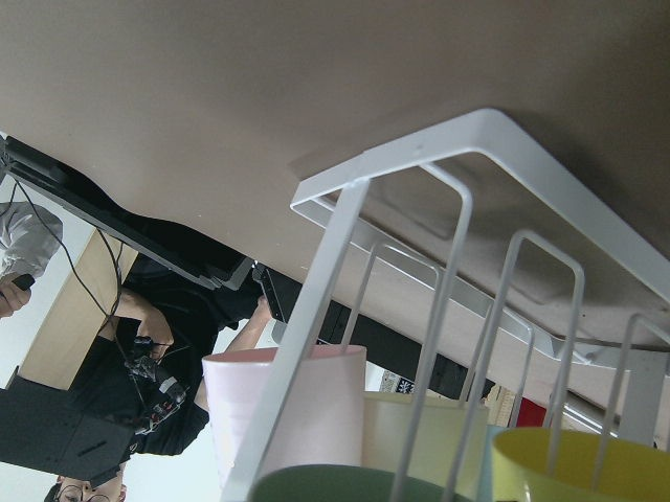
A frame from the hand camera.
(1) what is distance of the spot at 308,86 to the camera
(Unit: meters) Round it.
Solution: 0.17m
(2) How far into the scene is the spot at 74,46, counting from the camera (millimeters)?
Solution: 203mm
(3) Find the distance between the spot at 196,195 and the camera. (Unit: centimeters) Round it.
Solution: 35cm
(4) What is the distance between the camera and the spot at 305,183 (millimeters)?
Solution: 239mm
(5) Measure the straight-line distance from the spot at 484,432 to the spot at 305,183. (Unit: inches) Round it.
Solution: 6in
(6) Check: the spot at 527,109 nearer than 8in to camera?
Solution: Yes
